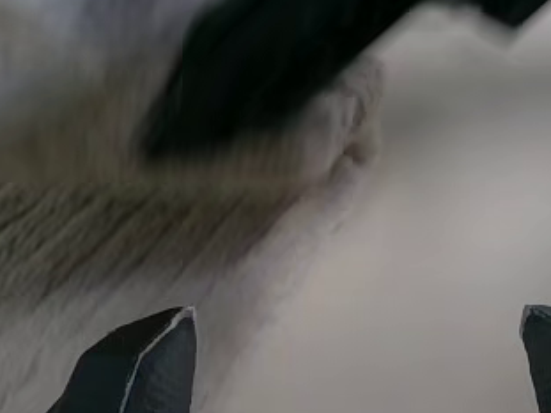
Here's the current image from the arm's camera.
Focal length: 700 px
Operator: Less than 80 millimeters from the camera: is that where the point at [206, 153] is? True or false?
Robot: false
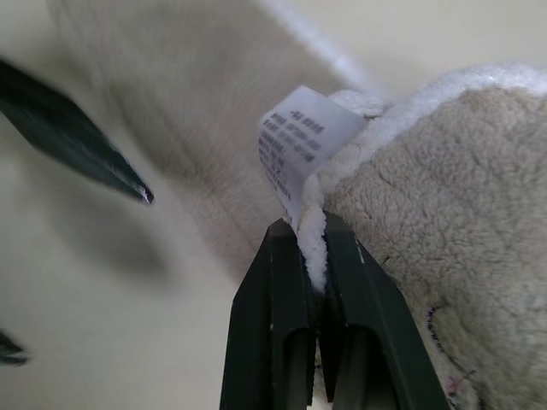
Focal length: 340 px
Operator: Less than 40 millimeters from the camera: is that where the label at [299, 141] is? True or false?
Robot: false
